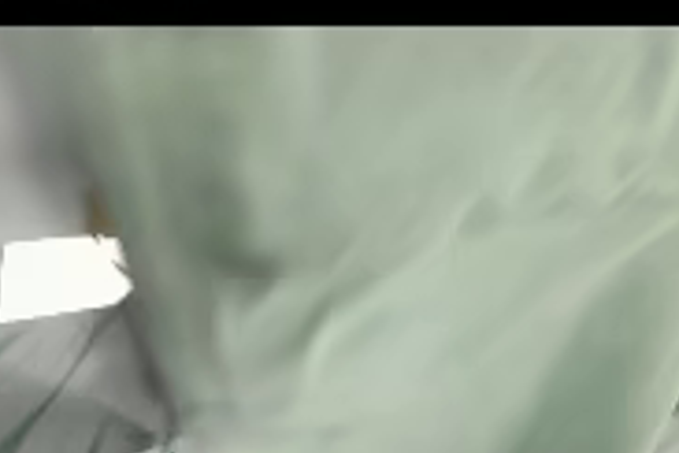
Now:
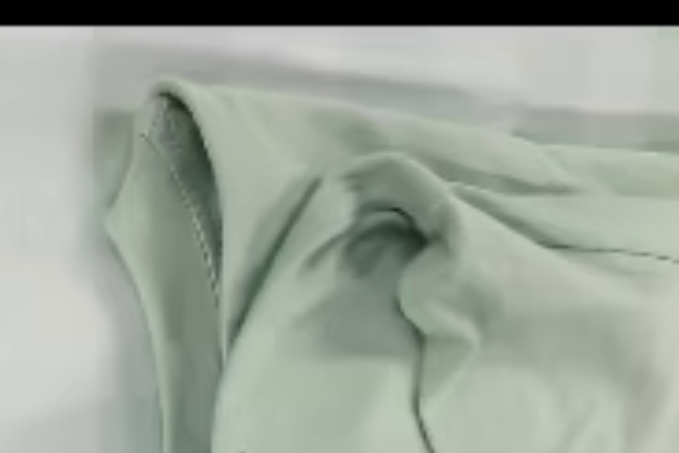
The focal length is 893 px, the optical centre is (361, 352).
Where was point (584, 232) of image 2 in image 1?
out of view
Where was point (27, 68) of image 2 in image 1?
out of view
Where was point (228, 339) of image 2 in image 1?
out of view
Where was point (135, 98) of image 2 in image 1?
out of view
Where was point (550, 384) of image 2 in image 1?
out of view
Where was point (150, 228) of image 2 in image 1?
out of view
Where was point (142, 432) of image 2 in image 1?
out of view
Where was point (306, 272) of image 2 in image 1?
out of view
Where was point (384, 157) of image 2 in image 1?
out of view
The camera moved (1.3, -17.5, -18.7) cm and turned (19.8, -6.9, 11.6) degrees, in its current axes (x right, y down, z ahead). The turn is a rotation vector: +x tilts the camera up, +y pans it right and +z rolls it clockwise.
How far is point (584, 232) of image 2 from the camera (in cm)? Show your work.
Same point in image 1: out of view, so can't triangulate
Estimated depth ~ 35.6 cm
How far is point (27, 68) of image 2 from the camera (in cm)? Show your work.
Same point in image 1: out of view, so can't triangulate
Estimated depth ~ 20.7 cm
